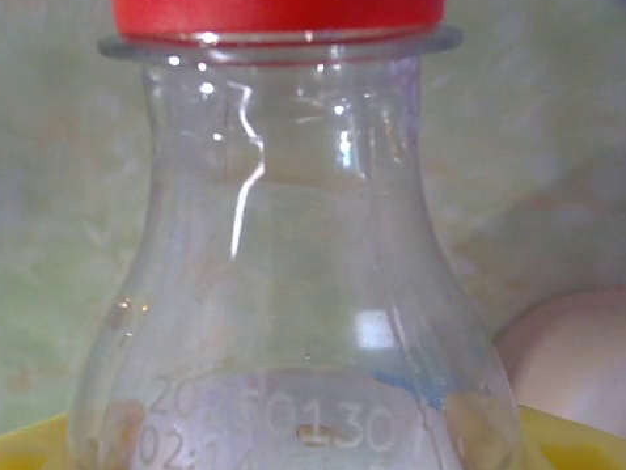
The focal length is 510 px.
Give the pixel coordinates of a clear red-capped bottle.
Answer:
(279, 300)

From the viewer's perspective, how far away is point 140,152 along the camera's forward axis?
29.5 centimetres

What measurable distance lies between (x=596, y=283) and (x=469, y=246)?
0.091 metres

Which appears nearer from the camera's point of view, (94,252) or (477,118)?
(94,252)

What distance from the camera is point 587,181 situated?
34.6 cm

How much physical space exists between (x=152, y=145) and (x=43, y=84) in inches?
2.88

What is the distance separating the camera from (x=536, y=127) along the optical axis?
34.1 centimetres

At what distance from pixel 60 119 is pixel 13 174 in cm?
4.2

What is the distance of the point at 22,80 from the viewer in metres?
0.286

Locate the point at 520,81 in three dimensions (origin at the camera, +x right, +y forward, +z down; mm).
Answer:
(137, 341, -101)

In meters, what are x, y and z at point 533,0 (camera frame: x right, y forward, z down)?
(0.149, 0.347, -0.158)

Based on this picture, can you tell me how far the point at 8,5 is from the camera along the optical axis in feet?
0.940

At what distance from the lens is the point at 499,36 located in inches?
13.42

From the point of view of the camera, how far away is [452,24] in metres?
0.335

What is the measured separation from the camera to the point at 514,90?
34.0cm

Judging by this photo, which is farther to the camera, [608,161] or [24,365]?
[608,161]
